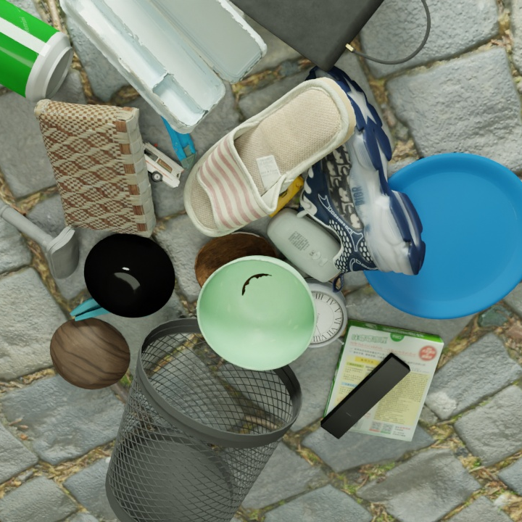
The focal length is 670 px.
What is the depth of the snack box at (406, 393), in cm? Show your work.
Edge pixels: (398, 328), (370, 435)
Actual span parallel to the image plane ≈ 15.7 cm
Span in the image = √((398 − 370)² + (435 − 328)²) = 111 px
Depth = focal length × actual span / span in the image = 670 × 15.7 / 111 = 94.8 cm
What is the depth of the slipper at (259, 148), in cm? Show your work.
Edge pixels: (189, 218), (349, 98)
Actual span parallel to the image plane ≈ 23.3 cm
Span in the image = √((349 − 189)² + (218 − 98)²) = 200 px
Depth = focal length × actual span / span in the image = 670 × 23.3 / 200 = 78.1 cm
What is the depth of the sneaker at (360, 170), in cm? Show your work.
Edge pixels: (315, 66), (393, 272)
Actual span parallel to the image plane ≈ 26.5 cm
Span in the image = √((393 − 315)² + (272 − 66)²) = 220 px
Depth = focal length × actual span / span in the image = 670 × 26.5 / 220 = 80.7 cm
